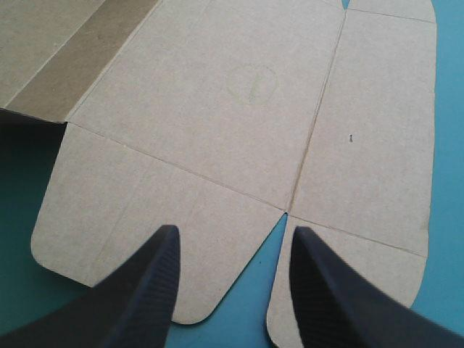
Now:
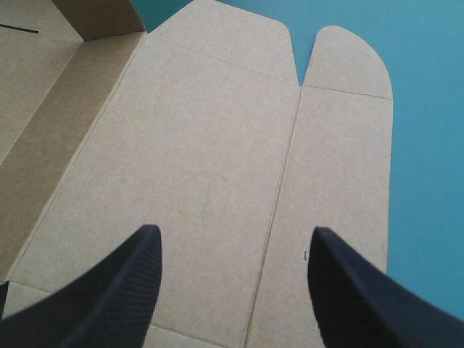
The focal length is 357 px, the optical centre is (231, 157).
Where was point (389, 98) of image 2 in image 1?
[433, 22]
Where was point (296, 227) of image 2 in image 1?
[342, 115]
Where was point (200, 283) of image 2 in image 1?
[248, 150]
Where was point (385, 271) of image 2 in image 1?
[429, 156]
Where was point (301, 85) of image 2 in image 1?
[345, 8]
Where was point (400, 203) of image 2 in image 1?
[444, 104]
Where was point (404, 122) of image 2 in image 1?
[447, 42]
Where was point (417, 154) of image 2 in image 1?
[461, 68]
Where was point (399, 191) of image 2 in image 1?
[443, 95]
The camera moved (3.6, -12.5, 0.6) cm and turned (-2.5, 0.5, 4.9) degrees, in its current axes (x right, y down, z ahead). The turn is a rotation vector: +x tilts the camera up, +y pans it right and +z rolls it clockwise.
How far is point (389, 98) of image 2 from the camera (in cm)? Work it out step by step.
Same point in image 1: (433, 22)
Lens distortion: small
Corrected for the turn = (433, 22) rotated by (2.5, -0.5, -4.9) degrees = (420, -12)
Shift in y = -12 - 98 = -110 px
Pixels from centre = -12 - 157 = -169 px
Depth = (focal length · move down - pixels from centre · move ahead) / shift = (357 · (-12.5) - (-169) · 0.6) / (-110) = (-4462.5 - (-101.4)) / (-110) = -4361.1 / (-110) = 39.6 cm
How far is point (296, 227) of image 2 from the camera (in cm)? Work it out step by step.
Same point in image 1: (342, 115)
Lens distortion: small
Corrected for the turn = (342, 115) rotated by (2.5, -0.5, -4.9) degrees = (335, 90)
Shift in y = 90 - 227 = -137 px
Pixels from centre = 90 - 157 = -67 px
Depth = (focal length · move down - pixels from centre · move ahead) / shift = (357 · (-12.5) - (-67) · 0.6) / (-137) = (-4462.5 - (-40.2)) / (-137) = -4422.3 / (-137) = 32.3 cm
